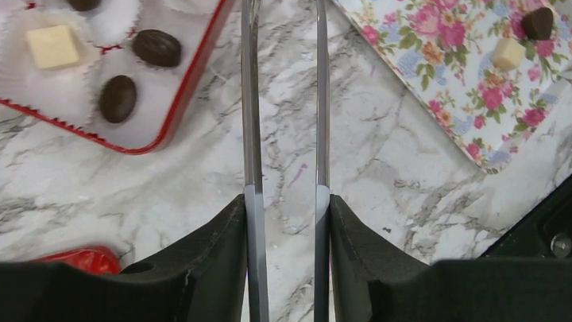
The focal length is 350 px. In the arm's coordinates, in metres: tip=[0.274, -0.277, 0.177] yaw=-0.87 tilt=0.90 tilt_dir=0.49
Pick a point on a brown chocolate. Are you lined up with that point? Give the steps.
Brown chocolate: pixel (537, 21)
Going straight down, the gripper lands at: (248, 180)
Offset right in the picture ≈ 0.290 m
Offset up in the picture ≈ 0.161 m
Picture right, in the arm's axes = (cos(yaw), sin(yaw)) = (cos(-0.87), sin(-0.87)) = (0.645, -0.764)
Picture up, in the arm's axes = (-sin(yaw), cos(yaw)) = (0.764, 0.645)
Move = offset right × picture right + offset up × picture up = 0.290 × (0.645, -0.764) + 0.161 × (0.764, 0.645) = (0.310, -0.118) m
Goal = tip + move = (0.274, -0.277) + (0.310, -0.118) = (0.584, -0.395) m
Distance to move = √(0.310² + (-0.118)²) = 0.332 m
Lined up (within 0.02 m)? 0.332 ≥ 0.02, so no
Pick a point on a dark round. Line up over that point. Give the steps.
Dark round: pixel (118, 91)
Going straight down, the gripper lands at: (248, 180)
Offset right in the picture ≈ -0.099 m
Offset up in the picture ≈ 0.069 m
Picture right, in the arm's axes = (cos(yaw), sin(yaw)) = (cos(-0.87), sin(-0.87)) = (0.645, -0.764)
Picture up, in the arm's axes = (-sin(yaw), cos(yaw)) = (0.764, 0.645)
Move = offset right × picture right + offset up × picture up = -0.099 × (0.645, -0.764) + 0.069 × (0.764, 0.645) = (-0.011, 0.120) m
Goal = tip + move = (0.274, -0.277) + (-0.011, 0.120) = (0.263, -0.157) m
Distance to move = √((-0.011)² + 0.120²) = 0.121 m
Already lined up (within 0.02 m)? 0.121 ≥ 0.02, so no
